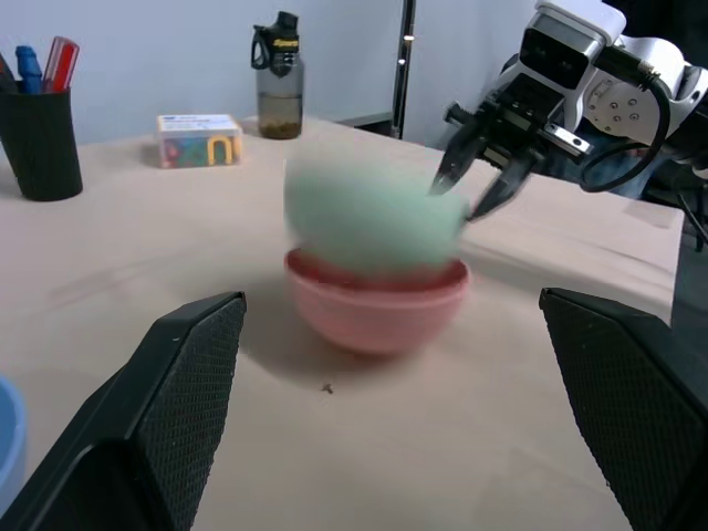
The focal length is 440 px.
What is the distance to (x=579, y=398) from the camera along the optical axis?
3.42 inches

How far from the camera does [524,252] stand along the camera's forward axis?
1.560ft

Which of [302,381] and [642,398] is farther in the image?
[302,381]

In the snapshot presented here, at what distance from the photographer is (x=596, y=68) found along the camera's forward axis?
27.2 centimetres

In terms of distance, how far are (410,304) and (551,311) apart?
16.3 cm

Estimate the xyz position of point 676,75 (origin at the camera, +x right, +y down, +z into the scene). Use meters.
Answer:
(0.222, -0.134, 0.300)

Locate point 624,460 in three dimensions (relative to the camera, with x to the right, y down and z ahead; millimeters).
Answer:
(44, 32, 72)

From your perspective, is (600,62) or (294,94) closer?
(600,62)

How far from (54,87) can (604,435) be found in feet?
1.943

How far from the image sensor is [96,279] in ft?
1.228

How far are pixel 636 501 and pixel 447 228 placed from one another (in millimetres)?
218

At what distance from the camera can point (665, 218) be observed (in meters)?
0.605

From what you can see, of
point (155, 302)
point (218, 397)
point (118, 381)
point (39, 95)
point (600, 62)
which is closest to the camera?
point (118, 381)

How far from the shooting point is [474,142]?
313 mm

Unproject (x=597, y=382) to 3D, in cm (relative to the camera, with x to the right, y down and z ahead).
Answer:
(4.4, 2.1, 8.0)

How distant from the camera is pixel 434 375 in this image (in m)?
0.300

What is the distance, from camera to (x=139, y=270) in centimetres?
39.0

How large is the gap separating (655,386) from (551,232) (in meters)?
0.503

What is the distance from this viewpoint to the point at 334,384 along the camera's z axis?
28.6 cm

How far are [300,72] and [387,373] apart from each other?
63.4 centimetres

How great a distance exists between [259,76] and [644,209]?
0.644 metres

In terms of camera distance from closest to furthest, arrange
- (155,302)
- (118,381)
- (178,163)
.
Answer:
1. (118,381)
2. (155,302)
3. (178,163)

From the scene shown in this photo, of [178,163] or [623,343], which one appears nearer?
[623,343]
